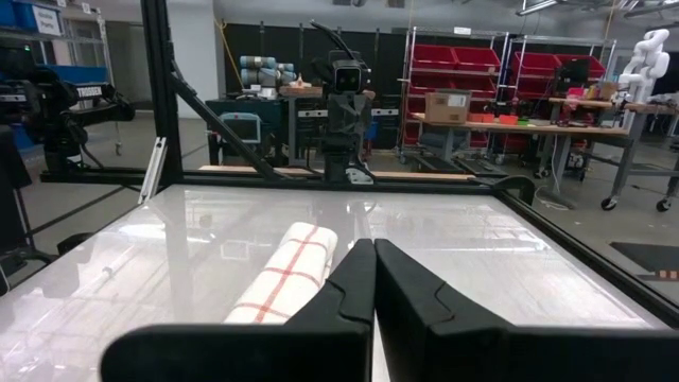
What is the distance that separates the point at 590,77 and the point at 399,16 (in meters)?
2.517

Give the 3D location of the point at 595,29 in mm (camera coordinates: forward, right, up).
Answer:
(4587, 3443, 2205)

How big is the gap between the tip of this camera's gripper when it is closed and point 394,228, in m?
0.487

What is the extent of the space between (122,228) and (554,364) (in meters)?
0.623

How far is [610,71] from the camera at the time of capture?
446.3cm

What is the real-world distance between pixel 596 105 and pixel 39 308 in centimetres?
421.1

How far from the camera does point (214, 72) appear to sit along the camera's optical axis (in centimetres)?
431.6

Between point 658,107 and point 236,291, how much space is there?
3.972 meters

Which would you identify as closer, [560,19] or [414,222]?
[414,222]

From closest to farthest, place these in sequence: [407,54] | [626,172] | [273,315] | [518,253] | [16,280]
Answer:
1. [273,315]
2. [16,280]
3. [518,253]
4. [626,172]
5. [407,54]

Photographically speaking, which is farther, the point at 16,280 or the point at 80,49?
the point at 80,49

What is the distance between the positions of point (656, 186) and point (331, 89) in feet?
15.954

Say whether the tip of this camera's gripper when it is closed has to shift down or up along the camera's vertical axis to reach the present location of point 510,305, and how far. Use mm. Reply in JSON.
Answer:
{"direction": "down", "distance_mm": 113}

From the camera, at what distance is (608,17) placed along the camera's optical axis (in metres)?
4.547

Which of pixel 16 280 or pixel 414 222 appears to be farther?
pixel 414 222

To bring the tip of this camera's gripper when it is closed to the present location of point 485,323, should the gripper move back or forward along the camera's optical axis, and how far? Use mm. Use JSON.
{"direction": "back", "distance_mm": 52}

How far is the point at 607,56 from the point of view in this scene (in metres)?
4.495

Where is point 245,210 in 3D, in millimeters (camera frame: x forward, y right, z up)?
(634, -174, -33)

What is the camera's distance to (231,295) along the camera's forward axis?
1.290ft

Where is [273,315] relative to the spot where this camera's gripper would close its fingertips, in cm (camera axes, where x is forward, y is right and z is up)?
(19.5, -7.0, -9.0)

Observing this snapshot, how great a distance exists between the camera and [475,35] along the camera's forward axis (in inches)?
174.00

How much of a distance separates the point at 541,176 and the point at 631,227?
117.4 cm

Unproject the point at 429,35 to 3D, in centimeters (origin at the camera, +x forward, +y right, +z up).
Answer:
(433.3, 112.6, 199.0)

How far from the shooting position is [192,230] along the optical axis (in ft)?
1.781

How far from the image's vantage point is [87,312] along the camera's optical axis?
0.355m

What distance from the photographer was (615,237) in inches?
105.96

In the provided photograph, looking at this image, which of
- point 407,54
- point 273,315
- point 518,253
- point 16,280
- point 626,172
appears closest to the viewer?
point 273,315
